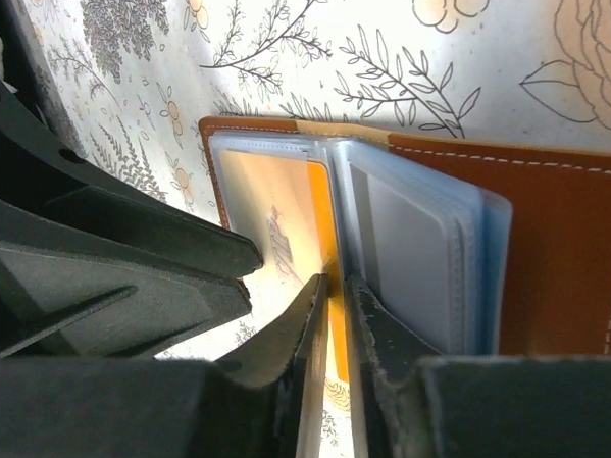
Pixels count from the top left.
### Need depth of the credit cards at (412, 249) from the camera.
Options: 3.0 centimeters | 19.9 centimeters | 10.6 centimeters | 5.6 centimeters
10.6 centimeters

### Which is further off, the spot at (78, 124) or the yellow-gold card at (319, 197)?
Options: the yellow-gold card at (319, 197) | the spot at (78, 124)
the spot at (78, 124)

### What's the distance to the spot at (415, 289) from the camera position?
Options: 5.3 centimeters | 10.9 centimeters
10.9 centimeters

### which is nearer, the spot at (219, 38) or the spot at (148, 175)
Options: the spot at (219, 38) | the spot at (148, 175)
the spot at (219, 38)

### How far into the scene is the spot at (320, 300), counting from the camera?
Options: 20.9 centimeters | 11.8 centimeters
11.8 centimeters

